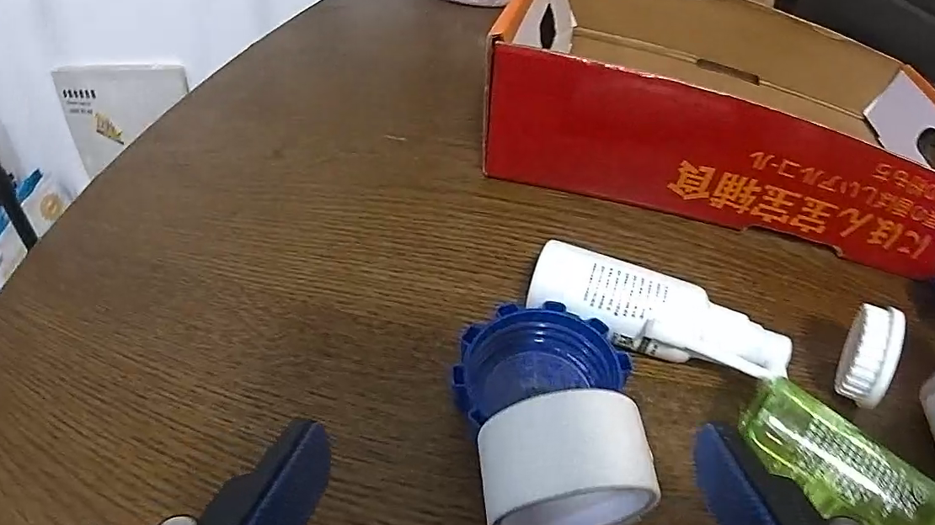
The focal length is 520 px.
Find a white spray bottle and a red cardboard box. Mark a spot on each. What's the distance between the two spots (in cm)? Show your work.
White spray bottle: pixel (641, 305), depth ~ 16.5 cm
Red cardboard box: pixel (725, 160), depth ~ 20.8 cm
Gap in the image plane ~ 7.9 cm
Depth gap = 20.8 - 16.5 = 4.3 cm
Straight-line distance = sqrt(gap in the image plane**2 + depth gap**2) = sqrt(7.9**2 + 4.3**2) = 9.0 cm
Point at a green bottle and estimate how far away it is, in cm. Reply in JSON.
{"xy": [841, 474], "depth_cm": 12.4}
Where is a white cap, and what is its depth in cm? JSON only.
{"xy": [872, 353], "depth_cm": 15.3}
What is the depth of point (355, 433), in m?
0.15
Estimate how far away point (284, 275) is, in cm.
19.1
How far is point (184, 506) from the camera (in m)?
0.12
